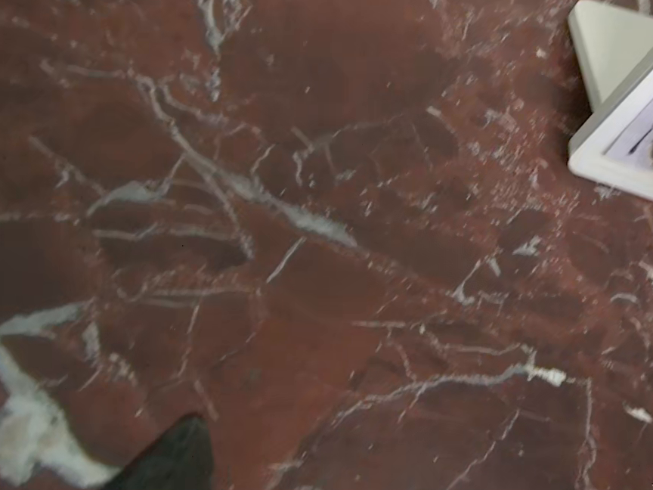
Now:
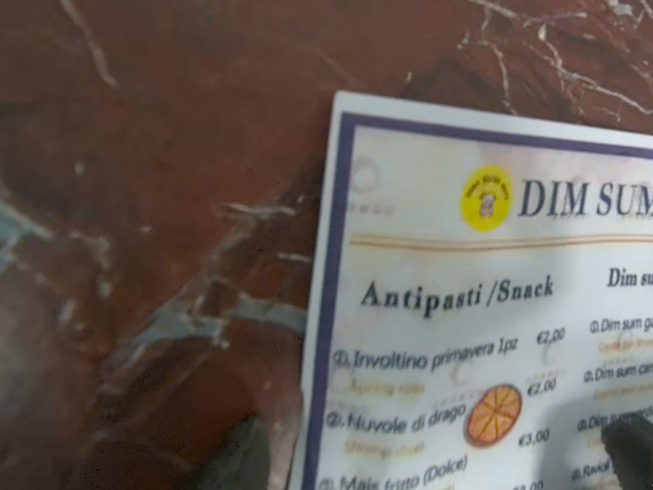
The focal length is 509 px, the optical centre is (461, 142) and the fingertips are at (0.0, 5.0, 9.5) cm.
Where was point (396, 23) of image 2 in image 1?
[342, 349]
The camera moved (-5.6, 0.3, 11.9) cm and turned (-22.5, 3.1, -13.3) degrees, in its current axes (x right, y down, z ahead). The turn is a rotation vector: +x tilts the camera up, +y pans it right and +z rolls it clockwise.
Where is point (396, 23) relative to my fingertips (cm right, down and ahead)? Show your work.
In image 1: (342, 349)
Lens distortion: small
With the camera's turn undone = (342, 349) rotated by (22.5, -3.1, 13.3) degrees = (301, 108)
Disparity in x = 301 − 396 = -95 px
Pixels from centre = 301 − 461 = -160 px
Depth = (focal length × move right − pixels from centre × move ahead) / disparity = (509 × (-5.6) − (-160) × 11.9) / (-95) = (-2850.4 − (-1904)) / (-95) = -946.4 / (-95) = 10.0 cm
Right of the camera = (x − centre x) × depth / focal length = (396 − 461) × 10.0 / 509 = -1.3 cm
Down from the camera = (y − centre y) × depth / focal length = (23 − 142) × 10.0 / 509 = -2.3 cm
From the fingertips = (right, down, depth) − fingertips = (-1.3, -2.3, 10.0) − (0.0, 5.0, 9.5) = (-1.3, -7.3, 0.5) cm
If I closed now, would that point be between the fingertips? no
